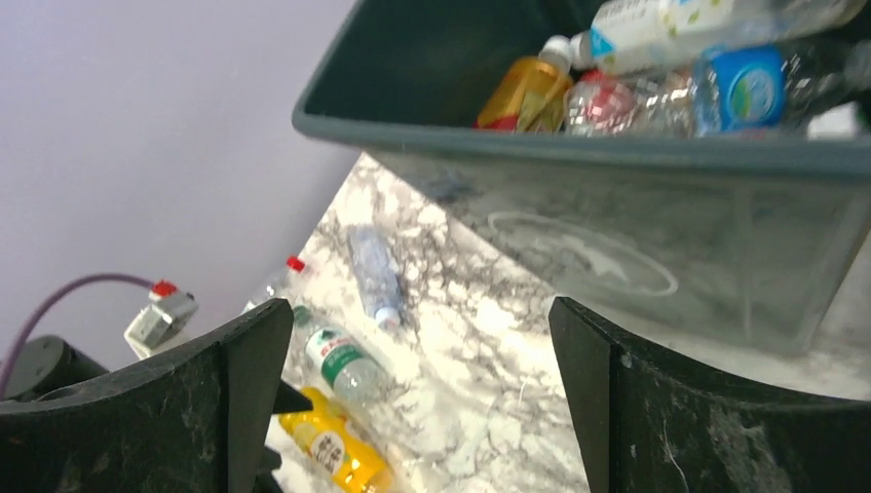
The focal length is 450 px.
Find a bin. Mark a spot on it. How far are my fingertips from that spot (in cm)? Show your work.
Where the fingertips would meet: at (418, 304), depth: about 14.9 cm
Bin: at (696, 235), depth: about 19.3 cm
Forward = object depth - fingertip depth = 19.3 - 14.9 = 4.4 cm
Right of the fingertips: about 12.0 cm
Down from the fingertips: about -2.4 cm
Total distance = sqrt(forward^2 + right^2 + down^2) = sqrt(4.4^2 + 12.0^2 + (-2.4)^2) = 13.0 cm
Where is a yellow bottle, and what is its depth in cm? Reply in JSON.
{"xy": [322, 431], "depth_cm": 54.8}
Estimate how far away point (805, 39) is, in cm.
29.4
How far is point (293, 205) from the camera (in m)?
0.86
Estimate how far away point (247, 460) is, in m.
0.11
